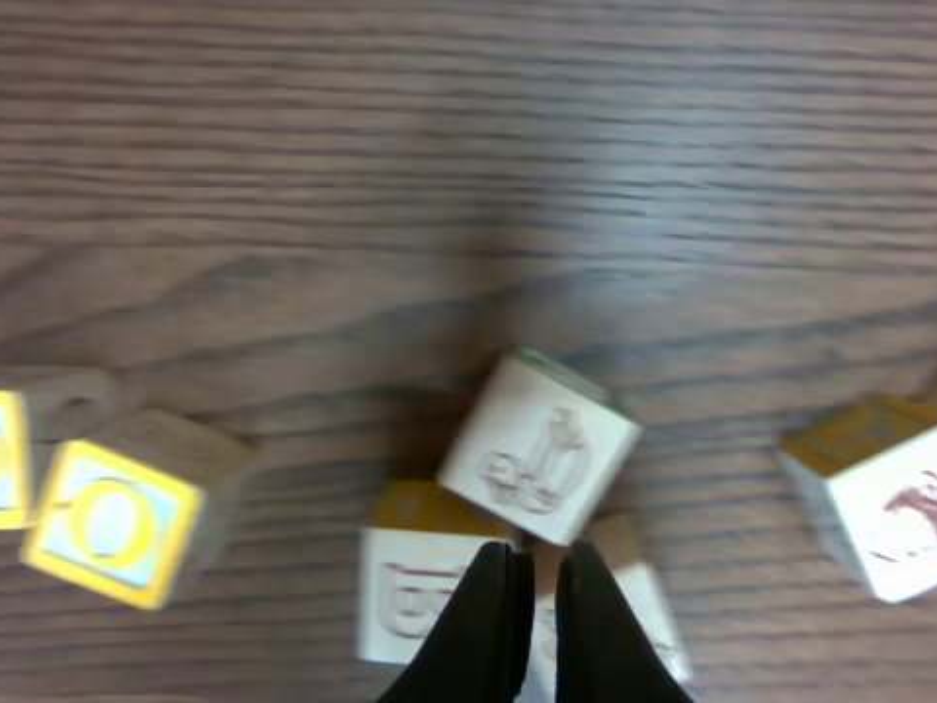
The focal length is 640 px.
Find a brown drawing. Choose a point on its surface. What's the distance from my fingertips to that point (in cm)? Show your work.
Where the fingertips would meet: at (517, 577), depth ≈ 9.5 cm
Brown drawing: at (531, 485), depth ≈ 13.1 cm
Forward = object depth − fingertip depth = 13.1 − 9.5 = 3.6 cm
Right of the fingertips ≈ 0.3 cm
Down from the fingertips ≈ -0.7 cm
Total distance = √(forward² + right² + down²) = √(3.6² + 0.3² + (-0.7)²) = 3.7 cm
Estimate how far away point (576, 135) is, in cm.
14.9
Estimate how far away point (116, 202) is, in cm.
15.2
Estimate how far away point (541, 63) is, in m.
0.15
